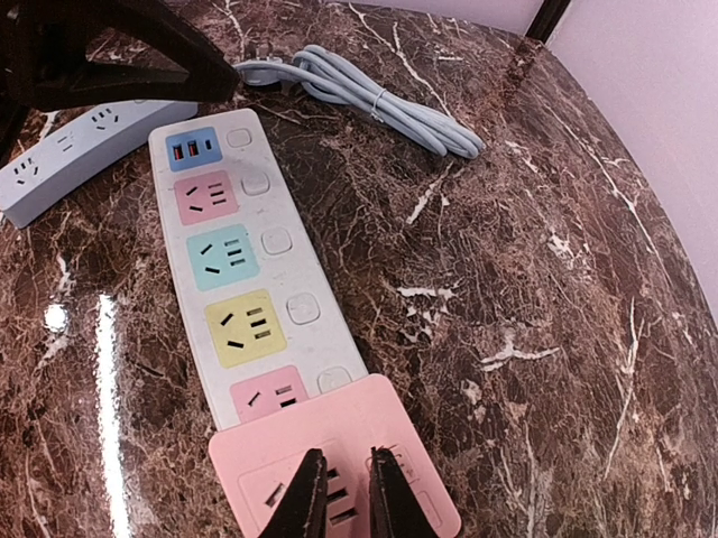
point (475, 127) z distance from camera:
34.5 centimeters
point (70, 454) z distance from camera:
15.4 centimeters
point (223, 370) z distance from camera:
17.0 centimeters
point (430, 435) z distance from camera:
20.4 centimeters
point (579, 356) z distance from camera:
24.8 centimeters
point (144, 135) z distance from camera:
24.7 centimeters
